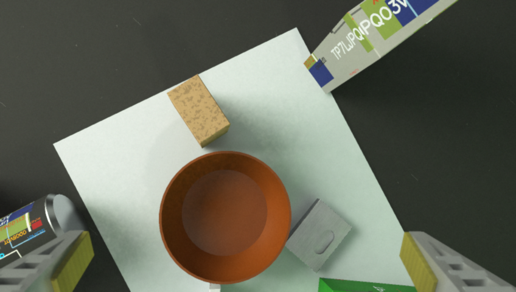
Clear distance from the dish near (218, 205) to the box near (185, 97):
0.009 m
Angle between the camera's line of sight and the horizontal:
82 deg
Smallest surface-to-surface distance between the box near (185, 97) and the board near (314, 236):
0.125 m
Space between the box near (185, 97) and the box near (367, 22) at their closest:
0.117 m
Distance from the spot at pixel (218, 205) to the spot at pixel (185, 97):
0.127 m
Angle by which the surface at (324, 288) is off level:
90 deg
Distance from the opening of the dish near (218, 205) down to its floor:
0.036 m
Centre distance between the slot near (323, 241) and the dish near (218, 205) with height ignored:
0.112 m
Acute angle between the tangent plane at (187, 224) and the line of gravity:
90 deg
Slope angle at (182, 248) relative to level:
61 deg
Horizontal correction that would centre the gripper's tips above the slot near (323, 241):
0.123 m
